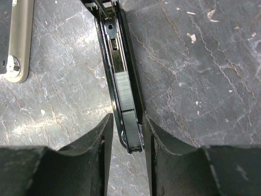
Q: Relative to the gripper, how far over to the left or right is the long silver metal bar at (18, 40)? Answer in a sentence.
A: Laterally, the long silver metal bar at (18, 40) lies away from the gripper tips by 13.3 cm to the left.
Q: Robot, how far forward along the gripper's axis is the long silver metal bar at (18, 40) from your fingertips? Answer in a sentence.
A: Looking down the gripper's axis, the fingertips are behind the long silver metal bar at (18, 40) by 9.8 cm.
